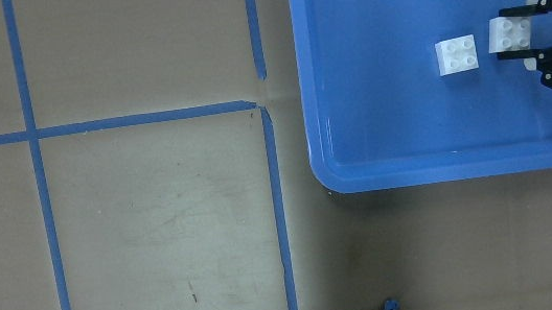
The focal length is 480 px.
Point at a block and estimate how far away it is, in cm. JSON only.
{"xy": [456, 52], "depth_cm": 46.5}
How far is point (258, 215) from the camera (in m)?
0.51
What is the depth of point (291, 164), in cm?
50.2
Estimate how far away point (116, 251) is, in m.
0.51
